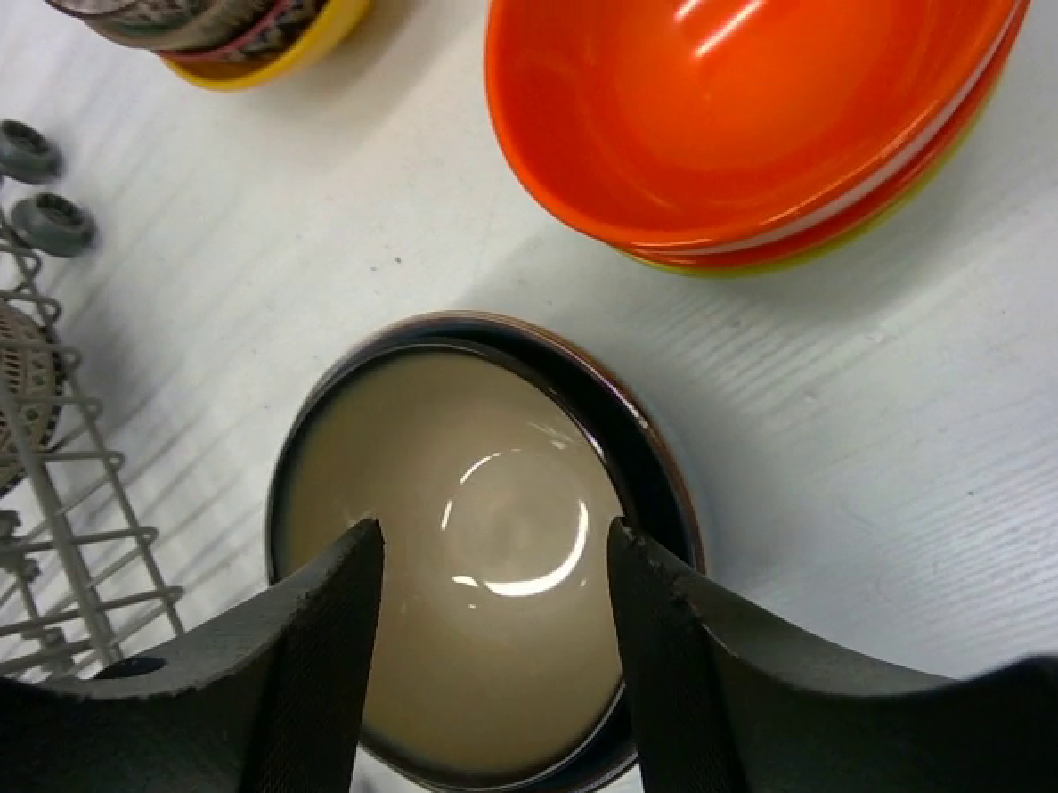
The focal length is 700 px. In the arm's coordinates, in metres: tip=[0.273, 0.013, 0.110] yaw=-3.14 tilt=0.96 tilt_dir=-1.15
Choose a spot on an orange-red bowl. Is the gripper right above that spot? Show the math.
Orange-red bowl: pixel (738, 107)
Spot straight below the gripper: (649, 484)
Offset right in the picture ≈ 0.038 m
Offset up in the picture ≈ 0.099 m
Picture right, in the arm's axes = (cos(yaw), sin(yaw)) = (cos(-3.14), sin(-3.14)) = (-1.000, -0.002)
Picture up, in the arm's axes = (-sin(yaw), cos(yaw)) = (0.002, -1.000)
Move = offset right · picture right + offset up · picture up = 0.038 · (-1.000, -0.002) + 0.099 · (0.002, -1.000) = (-0.038, -0.099) m
Goal = tip + move = (0.273, 0.013) + (-0.038, -0.099) = (0.235, -0.086) m
Length of the move = √((-0.038)² + (-0.099)²) = 0.106 m
Lined up (within 0.02 m)? 0.106 ≥ 0.02, so no
